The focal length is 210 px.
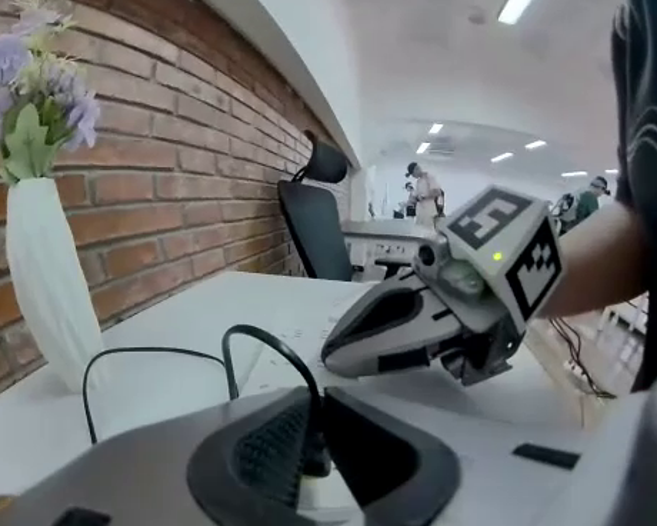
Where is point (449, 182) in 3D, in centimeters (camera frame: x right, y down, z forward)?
(237.0, -161.4, 389.2)

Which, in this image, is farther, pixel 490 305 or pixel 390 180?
pixel 390 180

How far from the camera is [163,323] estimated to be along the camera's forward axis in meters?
0.27

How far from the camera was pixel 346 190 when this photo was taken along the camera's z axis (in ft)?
8.35

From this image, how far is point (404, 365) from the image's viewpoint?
143mm

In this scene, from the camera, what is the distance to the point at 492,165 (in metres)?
3.52

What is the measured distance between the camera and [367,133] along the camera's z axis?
2.63 m

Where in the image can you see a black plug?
(313, 455)

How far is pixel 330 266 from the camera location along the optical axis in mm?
868

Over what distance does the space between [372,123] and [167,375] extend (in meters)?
3.17

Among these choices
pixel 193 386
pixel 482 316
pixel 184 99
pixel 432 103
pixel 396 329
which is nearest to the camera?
pixel 482 316

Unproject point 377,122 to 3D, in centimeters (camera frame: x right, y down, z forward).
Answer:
(64.6, -183.1, 254.9)

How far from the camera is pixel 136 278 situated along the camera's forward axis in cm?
29.8

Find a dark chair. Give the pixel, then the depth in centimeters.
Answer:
(317,220), 86.3 centimeters

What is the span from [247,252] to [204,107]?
0.41 metres

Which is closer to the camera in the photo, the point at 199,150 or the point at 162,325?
the point at 162,325

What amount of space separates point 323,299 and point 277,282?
0.14m

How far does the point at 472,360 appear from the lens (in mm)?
144

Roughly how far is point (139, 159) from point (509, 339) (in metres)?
0.54
